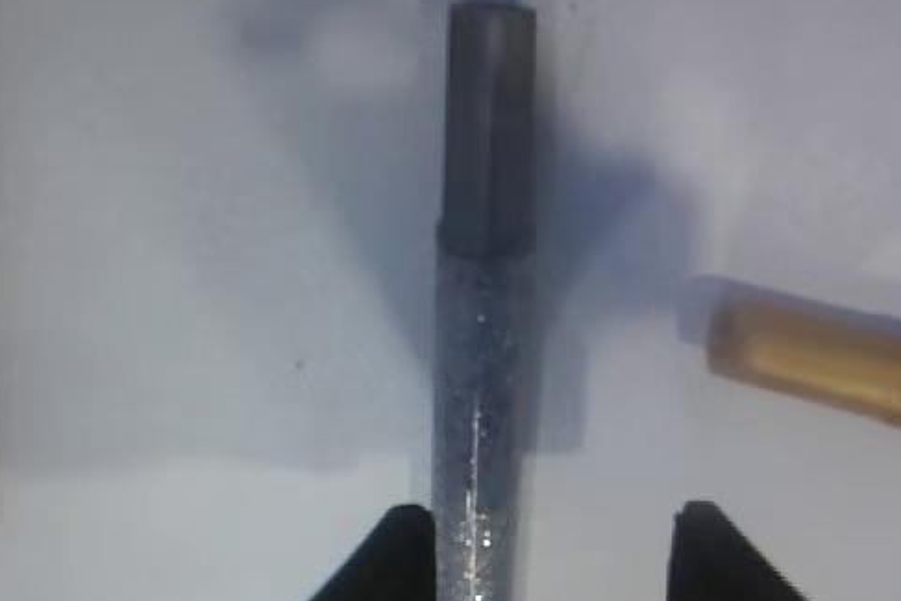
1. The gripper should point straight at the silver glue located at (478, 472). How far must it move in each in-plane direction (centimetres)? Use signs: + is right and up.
-1, 0
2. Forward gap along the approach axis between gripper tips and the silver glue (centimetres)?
2
